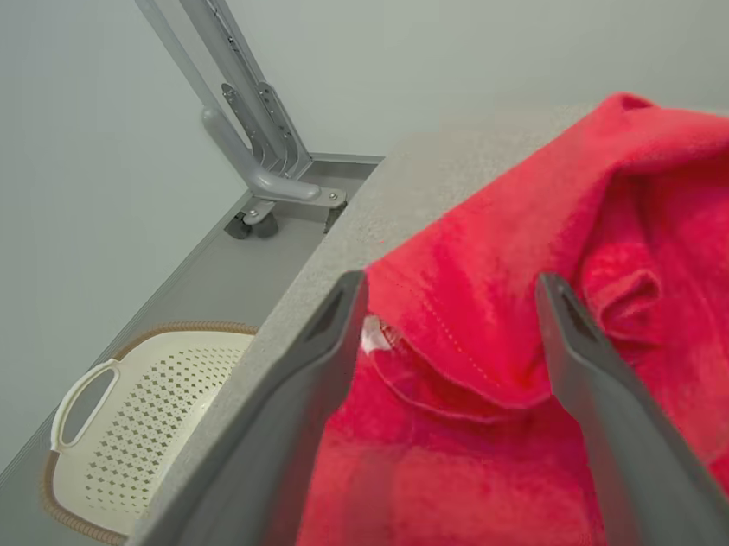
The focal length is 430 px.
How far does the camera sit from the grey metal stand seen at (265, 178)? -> Around 882 mm
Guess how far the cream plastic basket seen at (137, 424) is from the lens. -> Around 618 mm
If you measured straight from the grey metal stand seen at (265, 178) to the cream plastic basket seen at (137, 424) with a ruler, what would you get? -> Around 485 mm
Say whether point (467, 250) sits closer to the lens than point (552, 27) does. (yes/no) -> Yes
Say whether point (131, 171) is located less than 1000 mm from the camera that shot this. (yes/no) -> Yes
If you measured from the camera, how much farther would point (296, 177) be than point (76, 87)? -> Around 331 mm
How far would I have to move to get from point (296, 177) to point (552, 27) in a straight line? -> Around 605 mm
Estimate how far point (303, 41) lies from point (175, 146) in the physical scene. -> Around 282 mm
